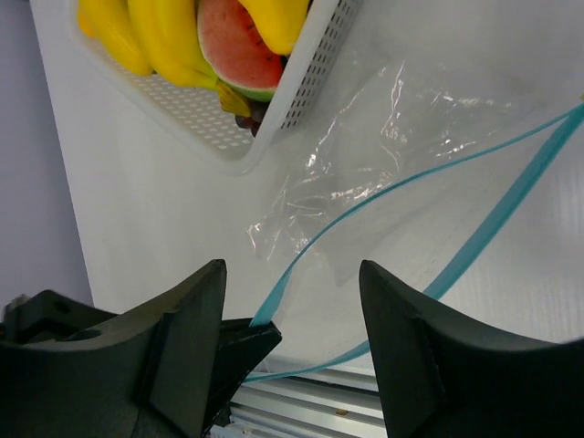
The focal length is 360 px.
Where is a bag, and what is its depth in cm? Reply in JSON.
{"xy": [429, 141], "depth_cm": 30.8}
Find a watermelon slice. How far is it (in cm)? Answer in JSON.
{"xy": [234, 49], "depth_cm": 28.9}
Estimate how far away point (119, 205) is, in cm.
60.6
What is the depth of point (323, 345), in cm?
40.5
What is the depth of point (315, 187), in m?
0.38
